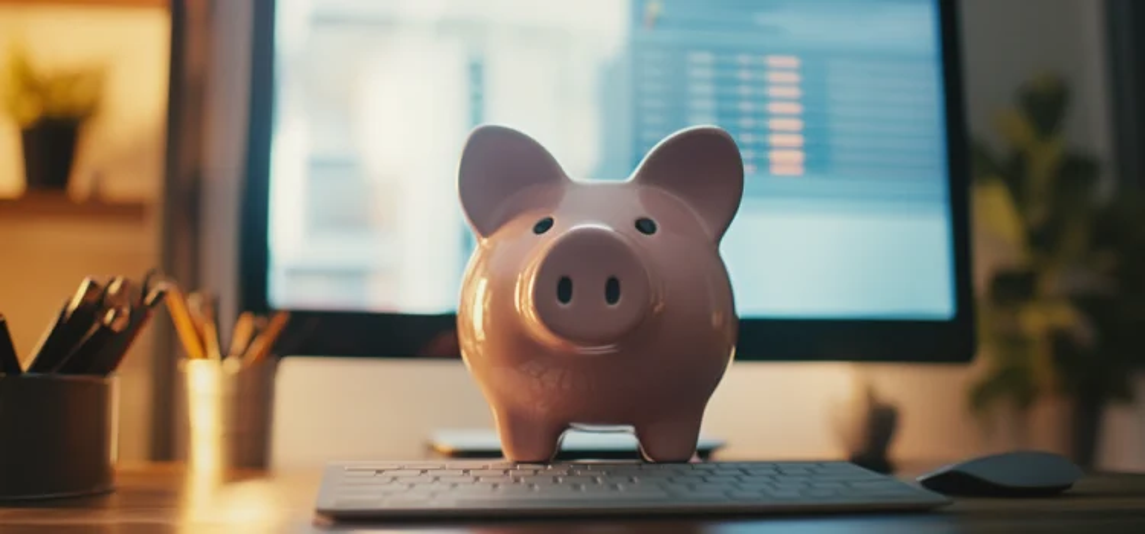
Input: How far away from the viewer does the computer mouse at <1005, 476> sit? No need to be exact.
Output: 0.79 metres
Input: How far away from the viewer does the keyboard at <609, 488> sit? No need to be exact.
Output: 0.72 metres
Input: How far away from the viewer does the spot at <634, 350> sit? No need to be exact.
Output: 0.80 metres
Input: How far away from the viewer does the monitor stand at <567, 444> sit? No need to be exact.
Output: 1.00 metres
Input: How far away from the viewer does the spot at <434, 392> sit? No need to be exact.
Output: 1.28 metres
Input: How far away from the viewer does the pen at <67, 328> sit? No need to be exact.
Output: 0.84 metres
